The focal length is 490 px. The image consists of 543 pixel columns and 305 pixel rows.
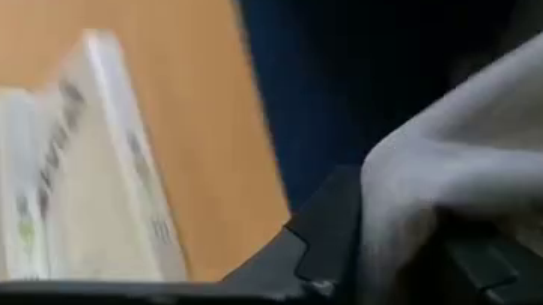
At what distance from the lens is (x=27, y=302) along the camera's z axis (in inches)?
1.55

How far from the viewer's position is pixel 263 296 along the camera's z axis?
0.038 metres

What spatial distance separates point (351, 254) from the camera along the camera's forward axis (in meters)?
0.072

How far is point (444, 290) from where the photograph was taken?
75 millimetres

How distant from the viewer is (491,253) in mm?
66

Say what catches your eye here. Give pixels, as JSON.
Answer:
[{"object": "grey garment", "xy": [402, 190]}]

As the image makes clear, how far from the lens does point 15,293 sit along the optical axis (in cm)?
4.0

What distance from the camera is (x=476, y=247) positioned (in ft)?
0.226

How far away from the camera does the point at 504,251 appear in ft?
0.217
